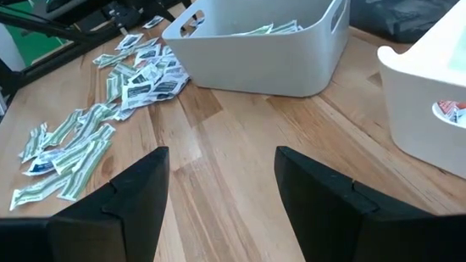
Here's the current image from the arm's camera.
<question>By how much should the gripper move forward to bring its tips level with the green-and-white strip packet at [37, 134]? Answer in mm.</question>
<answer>It's 317 mm.</answer>
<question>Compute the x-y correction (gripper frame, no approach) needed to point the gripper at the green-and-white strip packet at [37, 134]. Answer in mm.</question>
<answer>Shift 283 mm to the left and 144 mm down.</answer>
